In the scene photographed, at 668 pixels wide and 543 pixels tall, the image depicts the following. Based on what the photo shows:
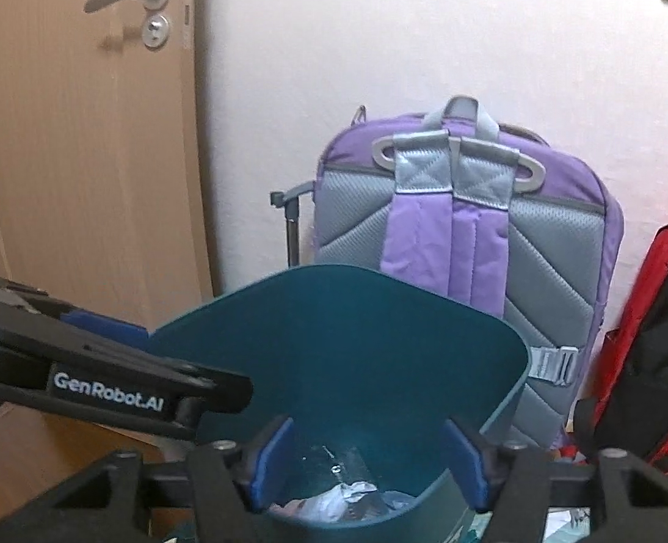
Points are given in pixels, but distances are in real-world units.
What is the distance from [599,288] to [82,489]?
1.347 feet

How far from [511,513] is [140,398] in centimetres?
10.8

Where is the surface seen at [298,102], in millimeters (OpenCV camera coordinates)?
(-57, -261, 669)

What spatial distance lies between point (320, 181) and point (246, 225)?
38.2 centimetres

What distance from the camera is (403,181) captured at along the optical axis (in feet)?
1.281

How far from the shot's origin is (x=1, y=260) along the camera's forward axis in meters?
0.974

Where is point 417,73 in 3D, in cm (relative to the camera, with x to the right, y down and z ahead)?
(10.5, -26.7, 56.0)

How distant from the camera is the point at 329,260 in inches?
18.84

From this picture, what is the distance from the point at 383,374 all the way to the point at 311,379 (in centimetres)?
7.3

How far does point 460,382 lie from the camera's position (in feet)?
1.168

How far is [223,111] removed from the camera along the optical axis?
0.745m

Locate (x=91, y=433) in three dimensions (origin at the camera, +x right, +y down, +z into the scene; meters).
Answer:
(-0.695, 0.433, 1.094)

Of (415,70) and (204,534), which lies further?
(415,70)

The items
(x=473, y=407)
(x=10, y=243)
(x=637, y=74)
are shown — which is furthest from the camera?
(x=10, y=243)

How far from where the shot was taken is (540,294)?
14.81 inches

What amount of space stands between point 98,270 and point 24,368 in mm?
867

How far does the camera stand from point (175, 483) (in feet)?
0.274

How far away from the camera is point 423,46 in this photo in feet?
1.778

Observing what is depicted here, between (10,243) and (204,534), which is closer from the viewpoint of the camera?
(204,534)

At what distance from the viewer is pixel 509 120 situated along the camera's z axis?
0.521m

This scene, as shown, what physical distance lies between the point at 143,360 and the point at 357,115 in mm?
556

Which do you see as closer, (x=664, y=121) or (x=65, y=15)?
(x=664, y=121)

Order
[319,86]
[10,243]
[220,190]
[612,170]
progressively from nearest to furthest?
[612,170] < [319,86] < [220,190] < [10,243]
